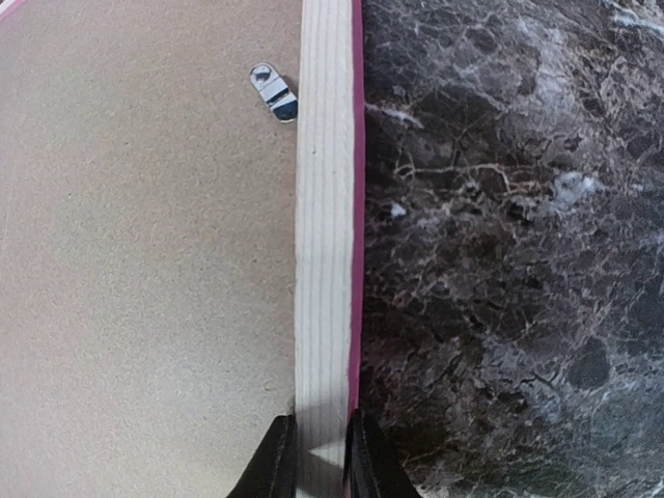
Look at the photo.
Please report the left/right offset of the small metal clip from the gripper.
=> Left: 1.6 cm.
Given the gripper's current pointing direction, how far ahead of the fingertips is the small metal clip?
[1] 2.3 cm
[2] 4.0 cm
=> 2
